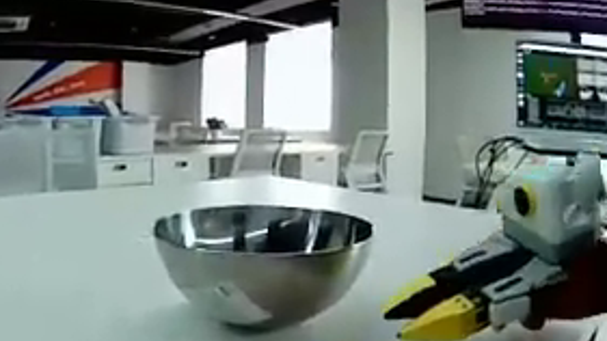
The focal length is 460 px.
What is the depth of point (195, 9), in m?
5.496
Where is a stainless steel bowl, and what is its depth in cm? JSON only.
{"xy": [262, 260], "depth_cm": 31.9}
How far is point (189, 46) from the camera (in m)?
6.128
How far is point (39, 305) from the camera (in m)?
0.405
